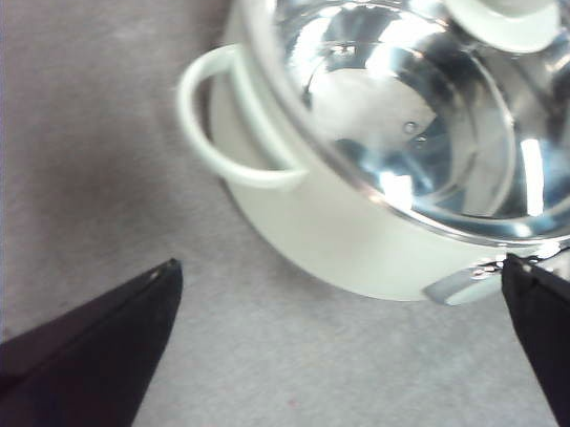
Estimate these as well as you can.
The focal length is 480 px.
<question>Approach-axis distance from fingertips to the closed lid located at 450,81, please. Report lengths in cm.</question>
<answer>About 26.2 cm.</answer>
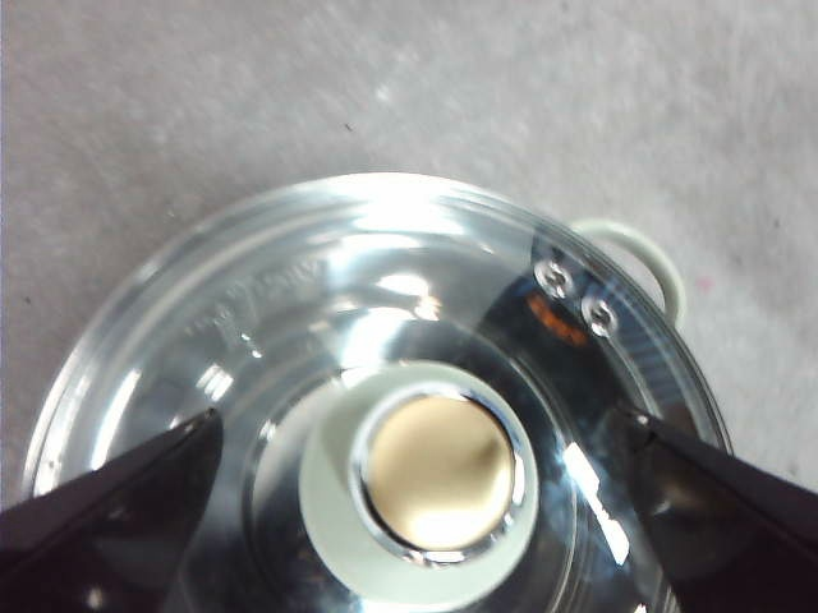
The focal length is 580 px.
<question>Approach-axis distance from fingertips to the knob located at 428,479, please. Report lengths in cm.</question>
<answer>About 1.0 cm.</answer>
